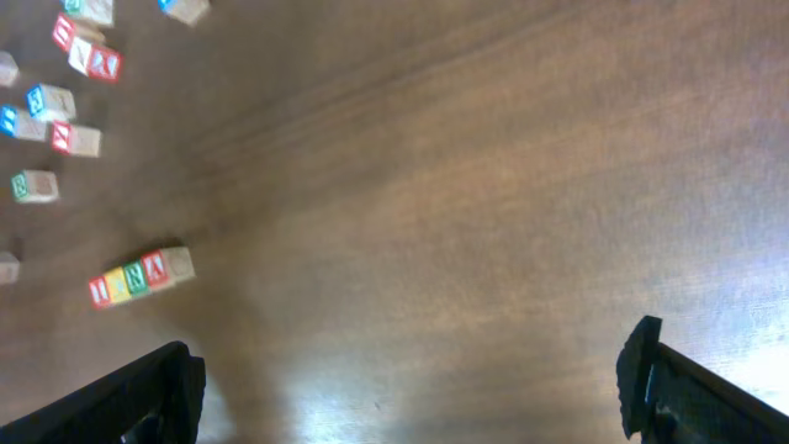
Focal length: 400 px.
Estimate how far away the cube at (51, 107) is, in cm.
42.4
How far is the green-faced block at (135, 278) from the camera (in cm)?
40.0
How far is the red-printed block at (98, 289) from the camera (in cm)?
41.3
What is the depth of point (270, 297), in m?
0.365
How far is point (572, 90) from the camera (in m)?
0.261
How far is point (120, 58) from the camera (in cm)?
42.6
